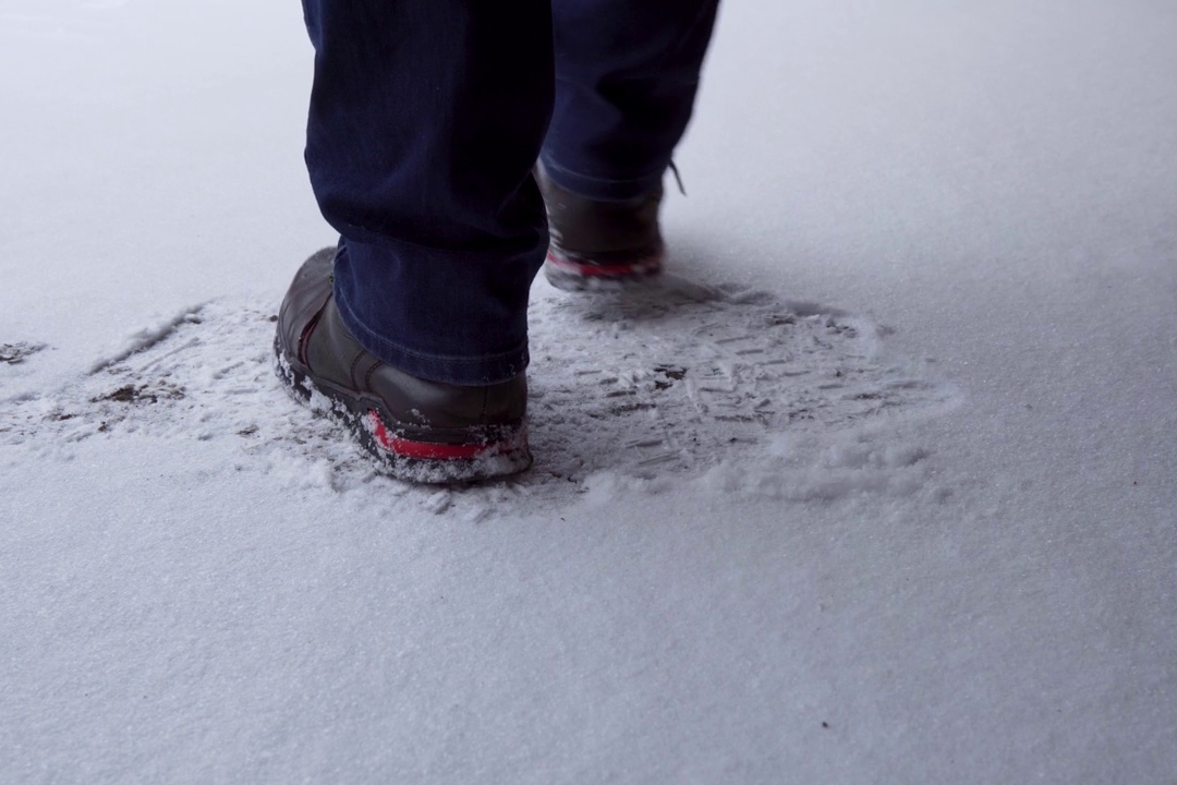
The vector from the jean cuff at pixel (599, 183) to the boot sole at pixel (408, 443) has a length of 0.47 m.
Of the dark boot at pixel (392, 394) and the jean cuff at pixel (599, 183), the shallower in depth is the dark boot.
